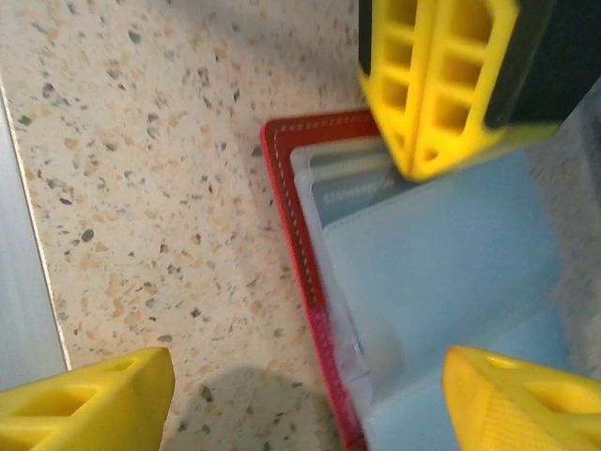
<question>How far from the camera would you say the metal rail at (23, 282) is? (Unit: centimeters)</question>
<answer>9.0 centimeters</answer>
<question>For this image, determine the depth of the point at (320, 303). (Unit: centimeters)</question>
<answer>11.2 centimeters</answer>
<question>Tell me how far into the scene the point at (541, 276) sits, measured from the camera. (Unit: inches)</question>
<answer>5.6 inches</answer>
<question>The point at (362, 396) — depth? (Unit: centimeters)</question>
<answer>11.0 centimeters</answer>
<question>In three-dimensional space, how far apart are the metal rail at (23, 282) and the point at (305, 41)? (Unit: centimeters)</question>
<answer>11.1 centimeters</answer>
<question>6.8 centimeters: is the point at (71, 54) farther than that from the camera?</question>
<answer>yep</answer>
